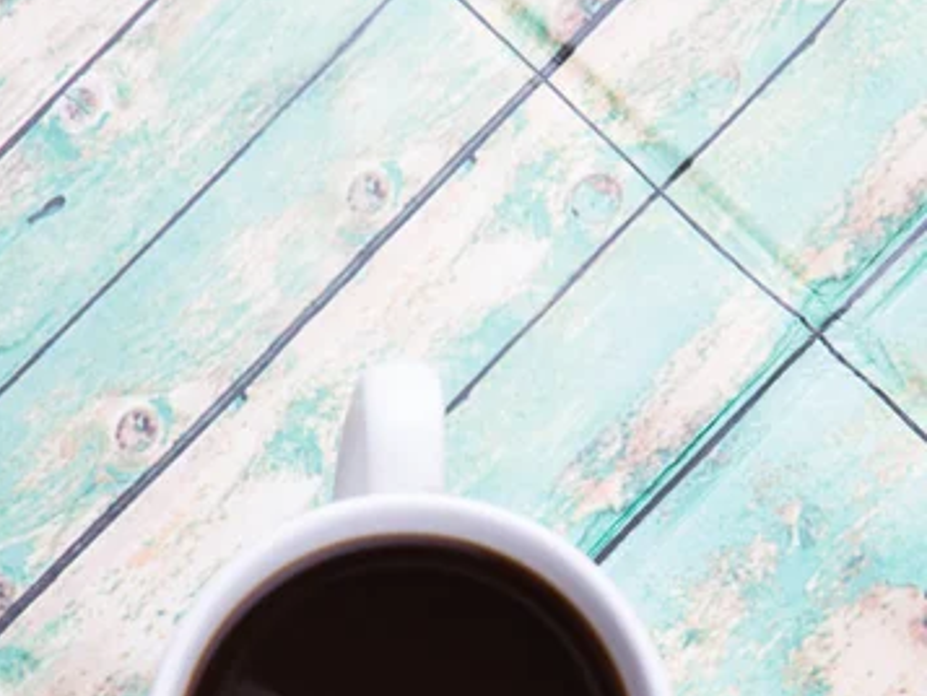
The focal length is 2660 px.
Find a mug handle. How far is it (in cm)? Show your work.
Position in the image: (393, 432)
Opposite edges: (375, 492), (414, 364)
Size in pixels = √((414 − 375)² + (492 − 364)²) = 134 px
Actual size ≈ 2.1 cm
Depth = focal length × actual size ÷ size in pixels = 2660 × 2.1 ÷ 134 = 41.7 cm
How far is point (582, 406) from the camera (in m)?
0.53
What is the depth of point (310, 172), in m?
0.53
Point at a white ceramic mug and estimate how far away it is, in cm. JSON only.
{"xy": [354, 520], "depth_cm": 42.1}
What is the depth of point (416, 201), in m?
0.53
